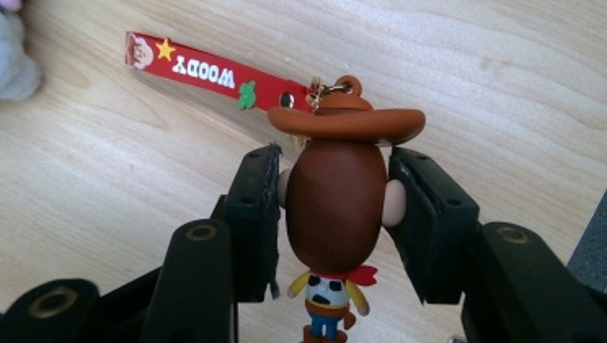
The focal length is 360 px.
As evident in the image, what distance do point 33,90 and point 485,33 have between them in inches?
9.45

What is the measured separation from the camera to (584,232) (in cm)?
19.6

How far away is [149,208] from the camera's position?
19.3 cm

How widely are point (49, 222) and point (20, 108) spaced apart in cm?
6.4

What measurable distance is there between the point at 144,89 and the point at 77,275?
0.356ft

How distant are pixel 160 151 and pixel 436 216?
0.16 meters

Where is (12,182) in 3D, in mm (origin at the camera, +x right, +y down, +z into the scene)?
(-160, 6, 193)

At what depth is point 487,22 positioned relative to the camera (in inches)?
7.33

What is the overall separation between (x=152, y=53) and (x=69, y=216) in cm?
10.1

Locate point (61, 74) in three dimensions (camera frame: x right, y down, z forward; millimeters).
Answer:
(-132, -53, 190)

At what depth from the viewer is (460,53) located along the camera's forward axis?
18.7cm

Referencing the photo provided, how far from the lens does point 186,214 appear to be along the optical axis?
7.59 inches

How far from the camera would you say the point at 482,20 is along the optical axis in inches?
7.32

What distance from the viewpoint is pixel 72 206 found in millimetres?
193

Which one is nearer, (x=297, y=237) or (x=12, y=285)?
(x=297, y=237)

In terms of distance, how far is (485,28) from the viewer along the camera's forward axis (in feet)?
0.61

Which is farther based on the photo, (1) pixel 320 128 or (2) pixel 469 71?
(2) pixel 469 71

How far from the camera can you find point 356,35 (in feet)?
0.61

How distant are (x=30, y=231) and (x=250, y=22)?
166mm

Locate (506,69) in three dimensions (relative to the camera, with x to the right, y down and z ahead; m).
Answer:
(0.109, -0.055, 0.187)

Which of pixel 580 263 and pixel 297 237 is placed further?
pixel 580 263
